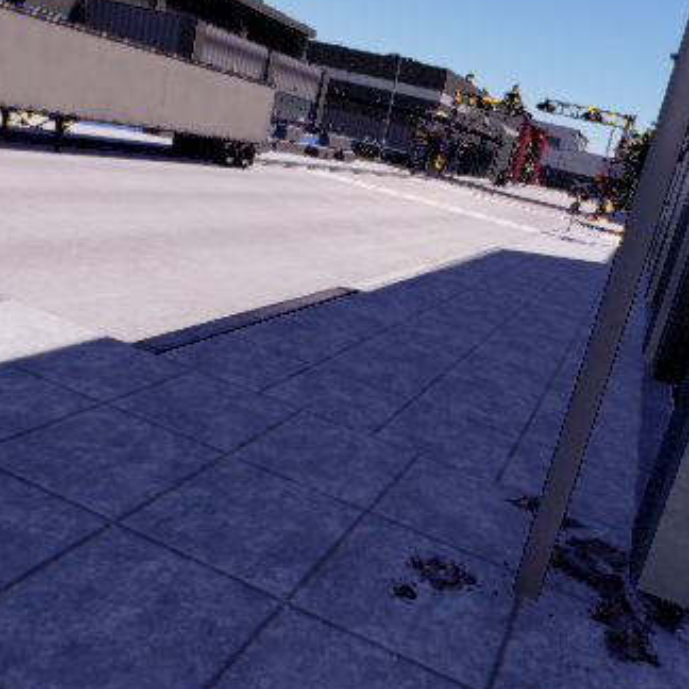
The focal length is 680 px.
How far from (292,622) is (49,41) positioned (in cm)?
2141

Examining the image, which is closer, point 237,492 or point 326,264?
point 237,492

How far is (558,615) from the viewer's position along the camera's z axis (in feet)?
14.6

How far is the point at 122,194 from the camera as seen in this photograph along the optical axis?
18015mm

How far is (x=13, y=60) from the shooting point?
784 inches

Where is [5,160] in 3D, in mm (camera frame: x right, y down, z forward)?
(-8954, -5016, 19144)

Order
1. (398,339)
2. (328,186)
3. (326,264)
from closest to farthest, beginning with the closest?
1. (398,339)
2. (326,264)
3. (328,186)

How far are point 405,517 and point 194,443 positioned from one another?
71.7 inches

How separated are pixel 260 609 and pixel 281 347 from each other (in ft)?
15.1

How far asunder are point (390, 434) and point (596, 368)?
113 inches

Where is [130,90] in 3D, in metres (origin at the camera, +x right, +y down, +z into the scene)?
(-7.24, -8.87, 24.04)

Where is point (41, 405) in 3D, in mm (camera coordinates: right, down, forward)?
(-2422, 467, 5897)

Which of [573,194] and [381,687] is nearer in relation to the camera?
[381,687]

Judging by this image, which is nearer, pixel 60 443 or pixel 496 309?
pixel 60 443

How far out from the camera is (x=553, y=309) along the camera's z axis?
14367 mm

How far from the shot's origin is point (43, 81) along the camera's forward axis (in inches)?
825

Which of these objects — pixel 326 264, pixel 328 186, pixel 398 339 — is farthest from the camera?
pixel 328 186

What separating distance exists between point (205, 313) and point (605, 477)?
592cm

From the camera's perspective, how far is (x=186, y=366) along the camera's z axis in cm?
726

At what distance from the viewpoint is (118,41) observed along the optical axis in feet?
74.8

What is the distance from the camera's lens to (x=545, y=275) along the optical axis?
1891 centimetres

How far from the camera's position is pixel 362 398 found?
7.37m

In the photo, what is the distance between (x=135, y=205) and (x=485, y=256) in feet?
32.1
